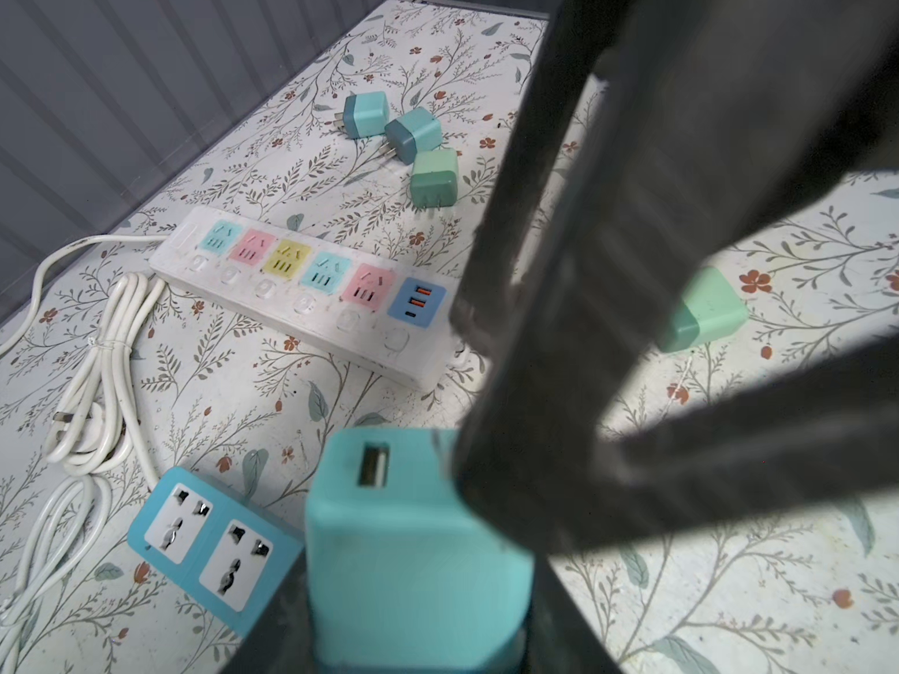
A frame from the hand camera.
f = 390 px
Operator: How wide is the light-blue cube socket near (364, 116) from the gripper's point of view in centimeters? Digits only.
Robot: 5.2
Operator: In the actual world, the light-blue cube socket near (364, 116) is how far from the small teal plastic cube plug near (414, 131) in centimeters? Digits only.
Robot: 7.2
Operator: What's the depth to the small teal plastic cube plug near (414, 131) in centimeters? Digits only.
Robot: 38.2
